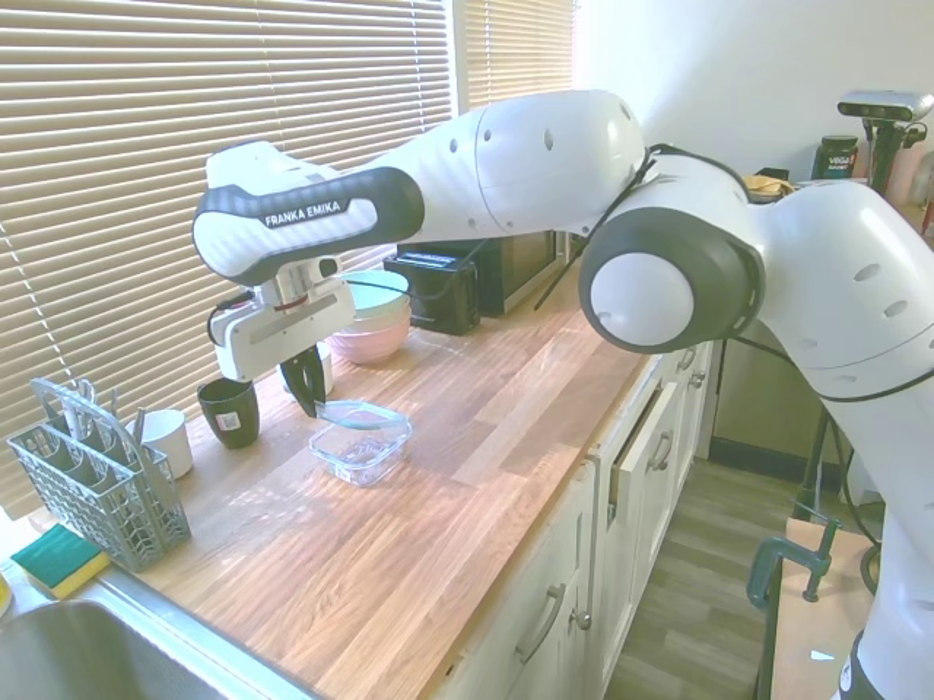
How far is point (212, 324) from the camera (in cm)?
65.4
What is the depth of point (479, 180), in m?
0.46
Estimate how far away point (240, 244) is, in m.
0.53
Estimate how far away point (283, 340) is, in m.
0.72
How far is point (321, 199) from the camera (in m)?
0.49
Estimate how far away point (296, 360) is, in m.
0.75
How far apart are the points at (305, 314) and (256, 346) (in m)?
0.08
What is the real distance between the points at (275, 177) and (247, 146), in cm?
7.6
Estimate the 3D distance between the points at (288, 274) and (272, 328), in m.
0.07
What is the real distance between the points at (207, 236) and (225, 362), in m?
0.18
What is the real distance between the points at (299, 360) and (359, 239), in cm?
30.8
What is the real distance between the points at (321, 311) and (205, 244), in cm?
22.8
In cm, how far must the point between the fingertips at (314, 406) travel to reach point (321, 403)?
1.3
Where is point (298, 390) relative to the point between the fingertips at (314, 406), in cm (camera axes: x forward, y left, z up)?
-2.6, 1.5, 2.4
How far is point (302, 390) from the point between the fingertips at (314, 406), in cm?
4.2
